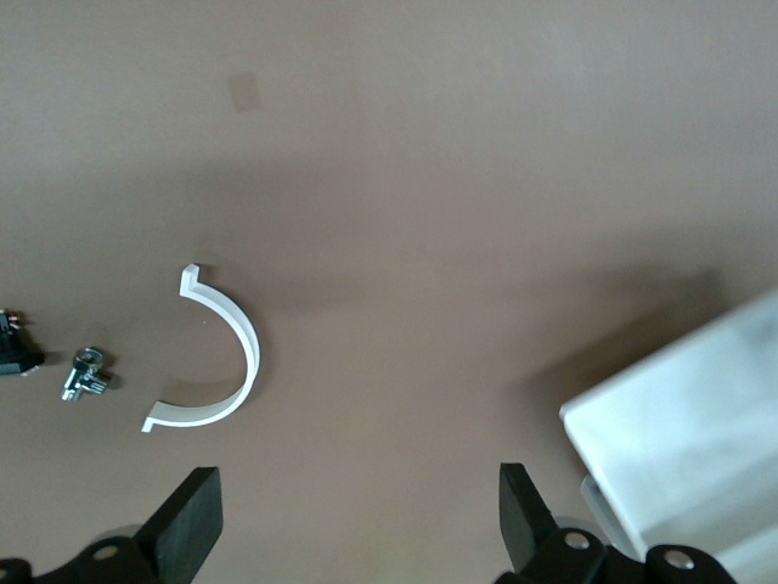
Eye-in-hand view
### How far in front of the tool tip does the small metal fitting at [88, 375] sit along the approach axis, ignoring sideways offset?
Roughly 309 millimetres

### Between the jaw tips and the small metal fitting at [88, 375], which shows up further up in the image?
The small metal fitting at [88, 375]

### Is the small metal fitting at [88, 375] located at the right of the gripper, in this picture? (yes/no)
No

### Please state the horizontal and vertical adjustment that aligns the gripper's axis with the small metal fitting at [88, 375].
301 millimetres left, then 45 millimetres down

